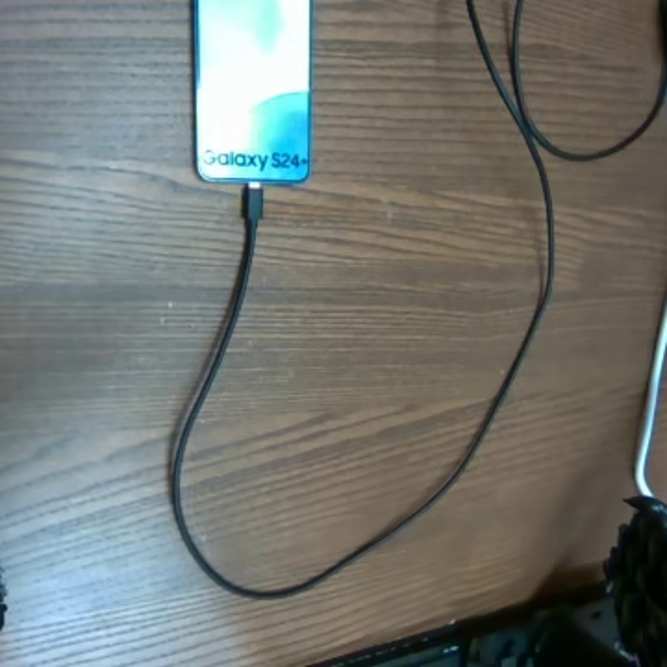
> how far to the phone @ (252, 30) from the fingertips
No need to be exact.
14 in
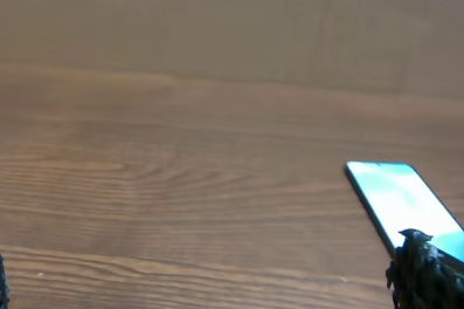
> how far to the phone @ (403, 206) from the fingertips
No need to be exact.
13 in
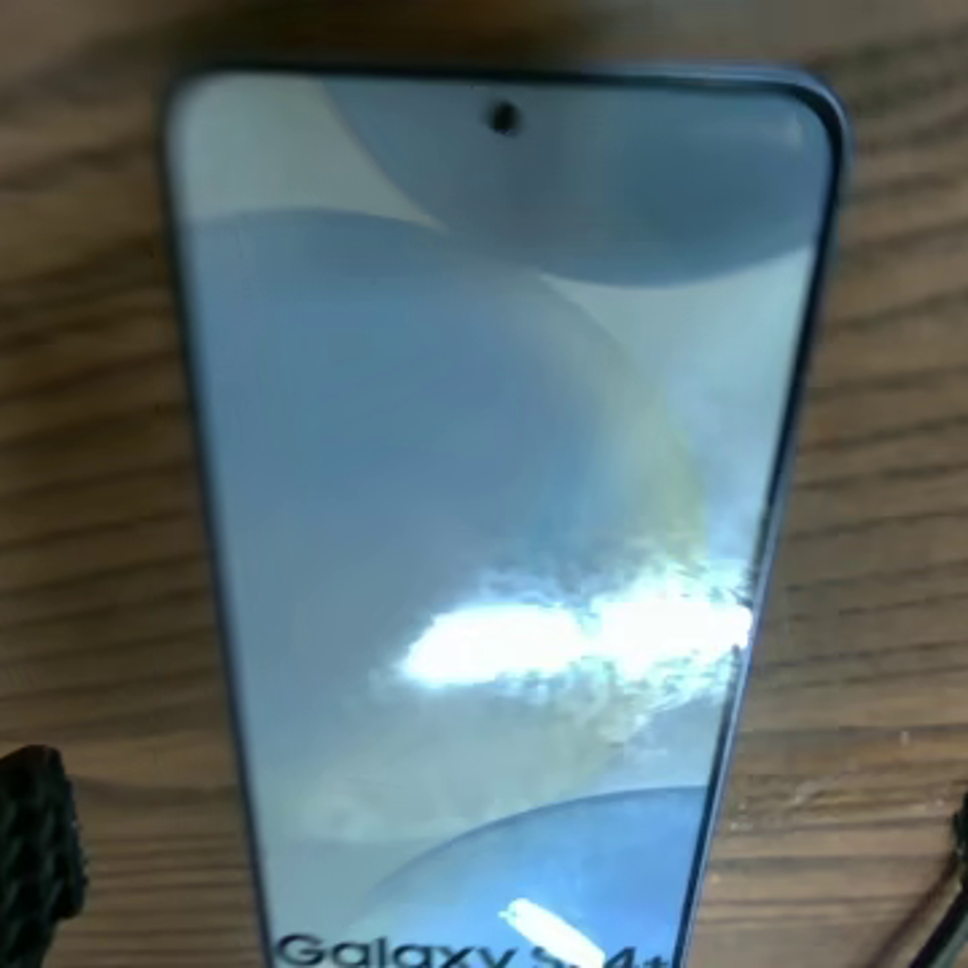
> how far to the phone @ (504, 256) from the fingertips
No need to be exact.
2 in
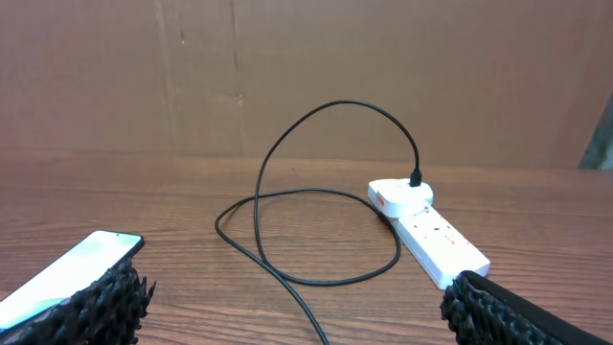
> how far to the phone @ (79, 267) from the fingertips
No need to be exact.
14 in
